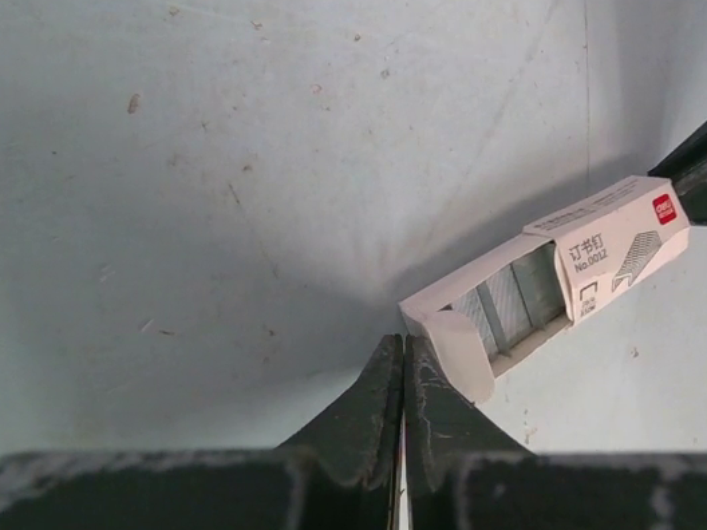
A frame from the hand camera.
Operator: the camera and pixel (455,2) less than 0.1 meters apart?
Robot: No.
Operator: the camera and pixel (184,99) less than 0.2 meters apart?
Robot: Yes.
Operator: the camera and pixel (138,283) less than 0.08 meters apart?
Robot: No.
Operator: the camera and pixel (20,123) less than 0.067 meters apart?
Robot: No.
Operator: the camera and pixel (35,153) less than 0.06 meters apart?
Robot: No.
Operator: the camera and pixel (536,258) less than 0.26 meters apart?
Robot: Yes.
